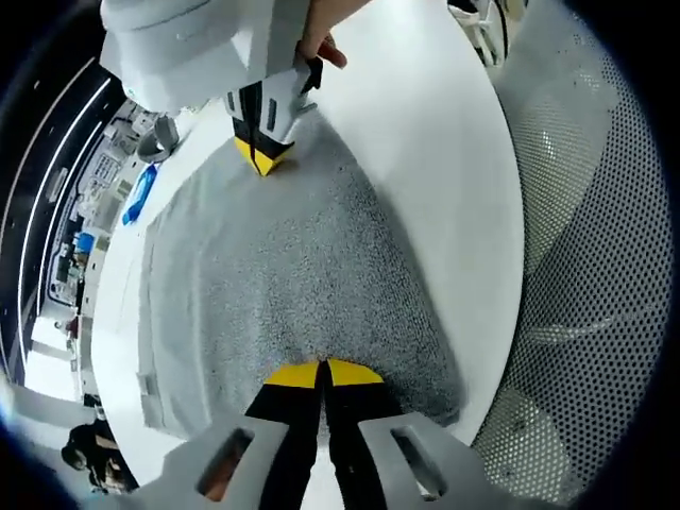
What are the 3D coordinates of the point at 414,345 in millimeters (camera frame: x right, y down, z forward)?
(42, 44, 101)

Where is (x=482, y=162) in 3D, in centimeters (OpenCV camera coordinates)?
(10.3, -6.6, 11.8)

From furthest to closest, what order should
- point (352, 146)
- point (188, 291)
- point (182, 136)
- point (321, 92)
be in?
point (182, 136) → point (321, 92) → point (188, 291) → point (352, 146)

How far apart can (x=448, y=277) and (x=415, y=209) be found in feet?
0.151

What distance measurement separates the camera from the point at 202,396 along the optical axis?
0.138 m

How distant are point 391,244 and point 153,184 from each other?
62.3 cm

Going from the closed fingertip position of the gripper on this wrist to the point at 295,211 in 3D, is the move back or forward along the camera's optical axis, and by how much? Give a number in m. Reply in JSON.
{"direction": "forward", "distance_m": 0.037}

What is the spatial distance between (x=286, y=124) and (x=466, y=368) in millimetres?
171

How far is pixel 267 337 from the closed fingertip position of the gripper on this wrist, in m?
0.039

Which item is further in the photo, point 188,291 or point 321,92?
point 321,92

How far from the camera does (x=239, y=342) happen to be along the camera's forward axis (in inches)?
5.54

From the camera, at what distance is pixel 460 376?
8.9 cm

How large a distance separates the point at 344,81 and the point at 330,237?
0.216 m

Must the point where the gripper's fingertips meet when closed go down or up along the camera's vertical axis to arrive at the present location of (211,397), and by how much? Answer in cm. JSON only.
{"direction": "down", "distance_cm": 6.0}

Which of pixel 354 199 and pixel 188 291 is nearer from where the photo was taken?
pixel 354 199

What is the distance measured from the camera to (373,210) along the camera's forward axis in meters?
0.137

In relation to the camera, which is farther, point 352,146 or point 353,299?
point 352,146

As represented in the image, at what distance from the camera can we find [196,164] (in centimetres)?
30.7

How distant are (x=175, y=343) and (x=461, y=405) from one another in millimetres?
243

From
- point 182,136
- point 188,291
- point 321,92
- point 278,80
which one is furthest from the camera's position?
point 182,136

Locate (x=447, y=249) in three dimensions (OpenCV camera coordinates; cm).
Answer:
(6.5, -0.5, 11.3)

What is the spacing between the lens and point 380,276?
120mm

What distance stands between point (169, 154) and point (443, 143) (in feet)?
2.093

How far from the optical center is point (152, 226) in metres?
0.311

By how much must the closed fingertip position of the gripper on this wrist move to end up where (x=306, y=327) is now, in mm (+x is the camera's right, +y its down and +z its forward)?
(-12, -10, 1)

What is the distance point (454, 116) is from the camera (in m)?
0.137

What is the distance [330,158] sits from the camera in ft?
0.553
